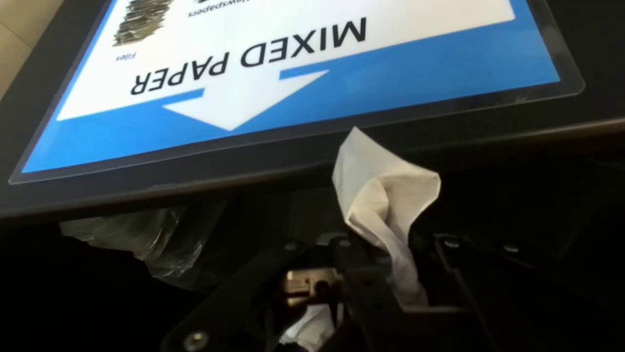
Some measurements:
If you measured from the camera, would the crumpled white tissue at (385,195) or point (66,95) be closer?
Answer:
the crumpled white tissue at (385,195)
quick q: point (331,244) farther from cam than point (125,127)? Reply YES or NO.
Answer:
NO
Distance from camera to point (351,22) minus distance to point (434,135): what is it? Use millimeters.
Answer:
46 millimetres
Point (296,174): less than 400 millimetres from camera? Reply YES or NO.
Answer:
YES
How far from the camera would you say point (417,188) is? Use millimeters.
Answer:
139 millimetres
